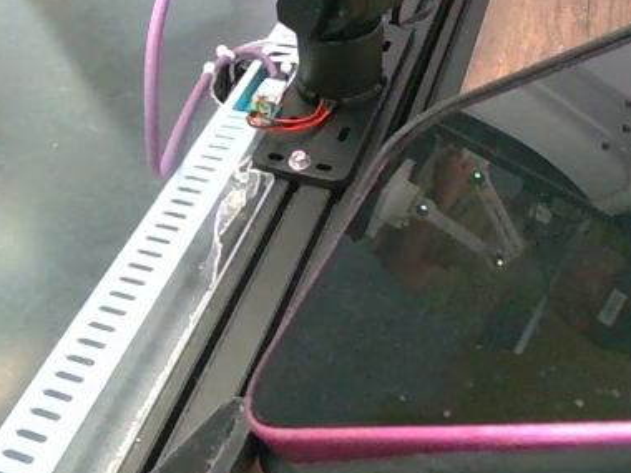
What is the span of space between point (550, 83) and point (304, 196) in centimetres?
34.1

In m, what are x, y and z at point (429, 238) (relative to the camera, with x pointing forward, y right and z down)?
(0.082, 0.015, 0.000)

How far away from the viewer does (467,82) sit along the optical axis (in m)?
0.502

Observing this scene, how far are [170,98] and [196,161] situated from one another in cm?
7.9

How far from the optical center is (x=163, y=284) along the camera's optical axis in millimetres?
399

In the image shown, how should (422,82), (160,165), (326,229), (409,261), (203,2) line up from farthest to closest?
(203,2) > (422,82) > (160,165) > (326,229) > (409,261)

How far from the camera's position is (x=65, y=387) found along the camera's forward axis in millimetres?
362

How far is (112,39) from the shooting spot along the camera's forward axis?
56.6cm

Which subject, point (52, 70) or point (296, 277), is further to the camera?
point (52, 70)

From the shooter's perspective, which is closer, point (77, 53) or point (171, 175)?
point (171, 175)

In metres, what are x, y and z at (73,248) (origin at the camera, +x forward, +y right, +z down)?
(0.423, -0.153, 0.007)

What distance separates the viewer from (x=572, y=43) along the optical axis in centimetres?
52.5

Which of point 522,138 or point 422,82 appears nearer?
point 522,138

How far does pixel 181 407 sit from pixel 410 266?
0.302 metres

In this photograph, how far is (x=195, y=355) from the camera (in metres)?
0.368

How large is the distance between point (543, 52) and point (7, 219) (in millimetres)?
424

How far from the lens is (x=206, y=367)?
0.369m

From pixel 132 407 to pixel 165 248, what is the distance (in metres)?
0.105

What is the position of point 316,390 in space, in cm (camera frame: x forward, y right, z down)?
(7.0, 0.0, 1.6)

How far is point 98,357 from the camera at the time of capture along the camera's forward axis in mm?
372

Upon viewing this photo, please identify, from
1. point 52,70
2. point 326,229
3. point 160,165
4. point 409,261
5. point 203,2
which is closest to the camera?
point 409,261

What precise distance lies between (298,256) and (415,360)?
0.342 metres

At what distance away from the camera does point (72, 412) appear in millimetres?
353
